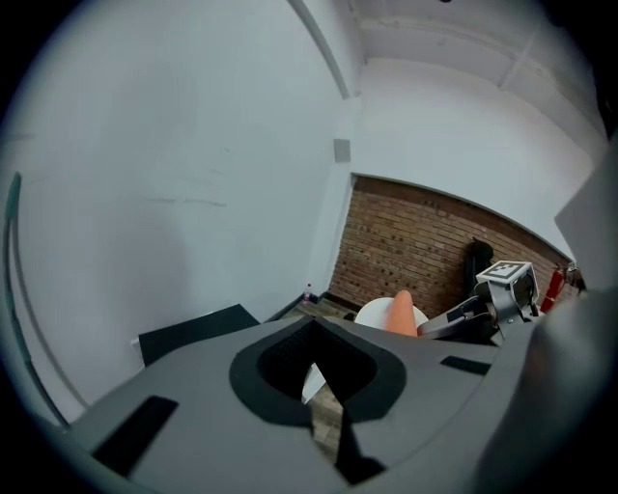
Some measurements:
(1) Give a pixel on a carrot, and its distance along the optical axis in centimetres.
Solution: (x=402, y=314), 17.2 cm
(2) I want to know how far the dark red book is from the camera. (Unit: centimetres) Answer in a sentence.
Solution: No dark red book in view, so I can't say.
(3) Which one is closer to the lens, the spot at (x=284, y=215) or the spot at (x=338, y=132), in this image? Answer in a sentence.
Solution: That's the spot at (x=284, y=215).
